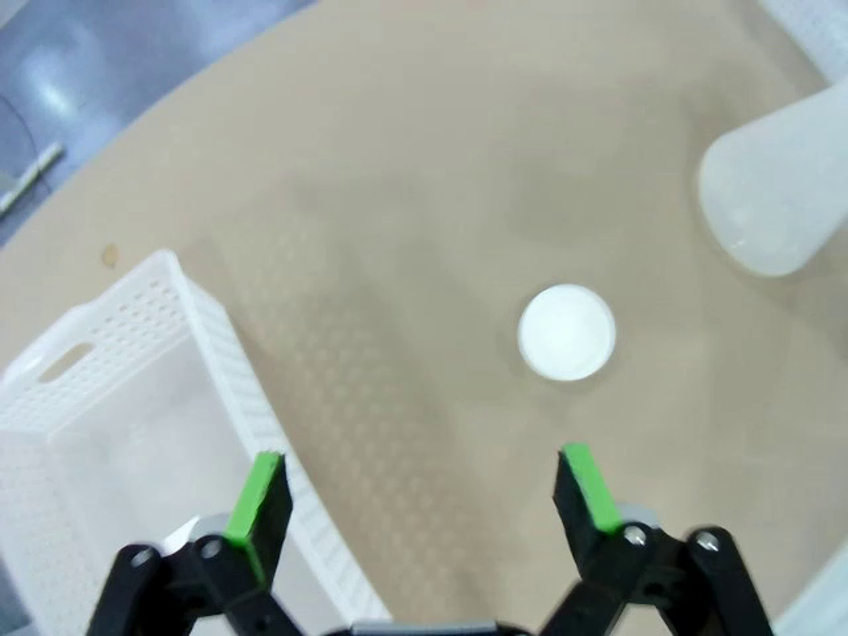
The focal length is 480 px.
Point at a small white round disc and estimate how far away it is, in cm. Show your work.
Location: (566, 325)
Opposite edges: (567, 285), (567, 379)
Size in the image = 379 - 285 = 94 px
Actual size: about 5.4 cm
Distance = focal length * actual size / size in the image = 480 * 5.4 / 94 = 27.6 cm
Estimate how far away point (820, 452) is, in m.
0.248
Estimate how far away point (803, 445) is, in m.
0.250
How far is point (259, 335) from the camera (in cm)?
27.9
